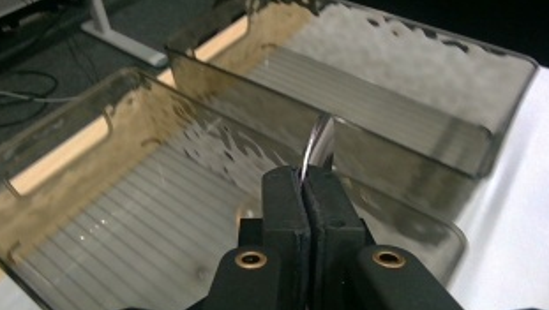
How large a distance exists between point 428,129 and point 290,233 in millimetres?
314

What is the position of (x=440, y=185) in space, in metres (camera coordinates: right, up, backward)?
(0.102, -0.019, -0.238)

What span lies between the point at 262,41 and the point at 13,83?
1.392 m

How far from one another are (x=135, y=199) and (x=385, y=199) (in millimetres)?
191

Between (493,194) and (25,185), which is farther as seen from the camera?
(493,194)

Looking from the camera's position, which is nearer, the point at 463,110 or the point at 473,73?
the point at 473,73

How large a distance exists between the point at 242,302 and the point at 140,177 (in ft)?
0.901

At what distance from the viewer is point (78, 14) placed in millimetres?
1748

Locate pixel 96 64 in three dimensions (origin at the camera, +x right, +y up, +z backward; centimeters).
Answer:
(-71.2, 36.2, -151.7)

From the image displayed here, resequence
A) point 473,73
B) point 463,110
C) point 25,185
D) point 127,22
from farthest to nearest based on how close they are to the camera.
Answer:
point 127,22 > point 463,110 > point 473,73 > point 25,185

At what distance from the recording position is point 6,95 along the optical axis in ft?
4.495

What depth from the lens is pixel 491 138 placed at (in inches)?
13.50

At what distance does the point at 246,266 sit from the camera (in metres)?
0.068

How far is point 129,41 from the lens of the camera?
1585mm

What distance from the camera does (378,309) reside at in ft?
0.200

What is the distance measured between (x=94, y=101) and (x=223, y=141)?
0.099m

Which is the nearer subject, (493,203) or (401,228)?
(401,228)

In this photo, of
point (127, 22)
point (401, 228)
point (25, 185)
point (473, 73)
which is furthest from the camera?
point (127, 22)

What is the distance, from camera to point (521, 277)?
264 millimetres

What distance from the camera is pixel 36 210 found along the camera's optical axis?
0.887 feet

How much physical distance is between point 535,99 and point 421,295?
15.95 inches

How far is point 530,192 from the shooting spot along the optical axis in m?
0.312

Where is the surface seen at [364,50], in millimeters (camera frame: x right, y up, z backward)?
(88, 103, -385)
